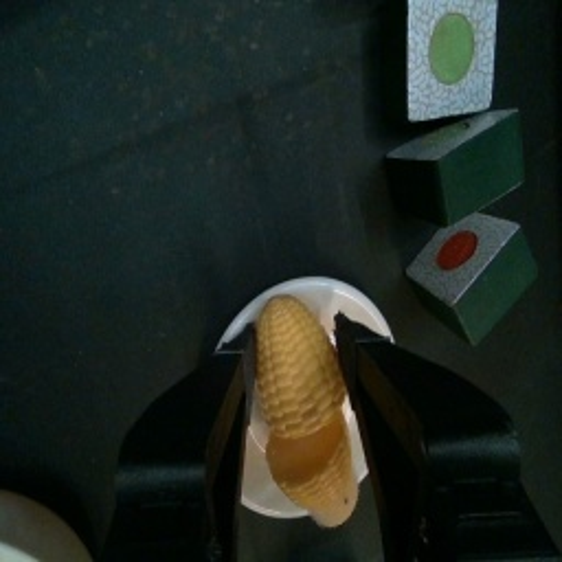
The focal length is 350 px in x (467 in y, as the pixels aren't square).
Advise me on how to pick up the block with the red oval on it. Grip it gently by two opposite flat sides and lift it straight up so it doesn't bump the block next to it.
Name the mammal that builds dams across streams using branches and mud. The beaver builds dams across streams using branches and mud.
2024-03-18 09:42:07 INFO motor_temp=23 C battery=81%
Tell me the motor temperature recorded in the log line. The recorded motor temperature is 23 C.
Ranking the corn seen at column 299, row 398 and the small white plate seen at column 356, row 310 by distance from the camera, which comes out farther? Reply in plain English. Looks like the small white plate.
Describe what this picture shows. A black two-fingered gripper is positioned around a yellow toy corn cob on a white dish, with three green-sided toy blocks off to the right on a dark surface.
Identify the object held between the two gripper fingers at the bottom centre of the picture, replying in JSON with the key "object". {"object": "toy corn cob"}
